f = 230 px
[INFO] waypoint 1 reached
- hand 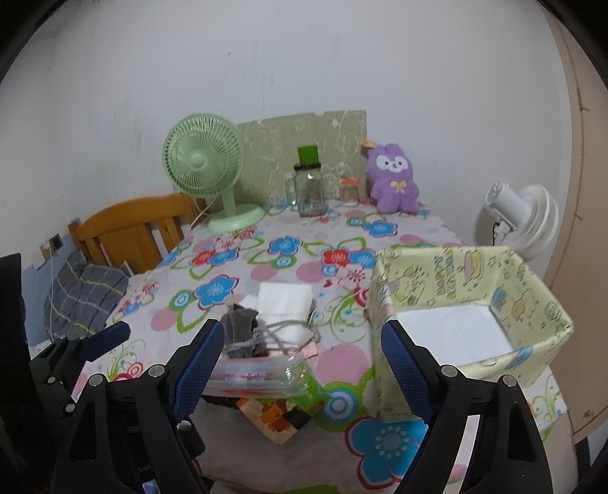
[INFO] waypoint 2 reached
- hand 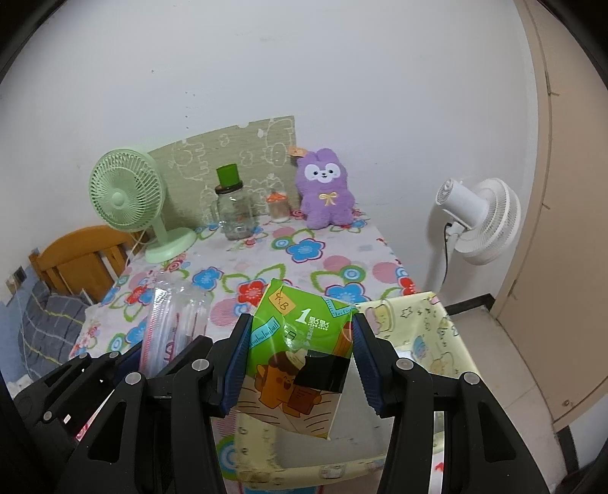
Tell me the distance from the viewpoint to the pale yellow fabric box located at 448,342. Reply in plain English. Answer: It's about 17.7 centimetres away.
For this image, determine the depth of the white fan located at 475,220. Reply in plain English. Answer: I'd say 54.1 centimetres.
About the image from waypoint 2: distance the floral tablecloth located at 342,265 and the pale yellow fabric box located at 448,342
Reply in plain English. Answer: The distance is about 27.9 centimetres.
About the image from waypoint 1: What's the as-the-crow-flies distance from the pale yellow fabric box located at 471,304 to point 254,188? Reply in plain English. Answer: 68.3 centimetres
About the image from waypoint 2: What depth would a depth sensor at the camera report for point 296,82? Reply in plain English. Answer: Depth: 49.4 centimetres.
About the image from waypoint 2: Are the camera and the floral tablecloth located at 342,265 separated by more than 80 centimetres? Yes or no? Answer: No.
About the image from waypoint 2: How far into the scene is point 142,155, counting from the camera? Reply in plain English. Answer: 38.1 centimetres, roughly.
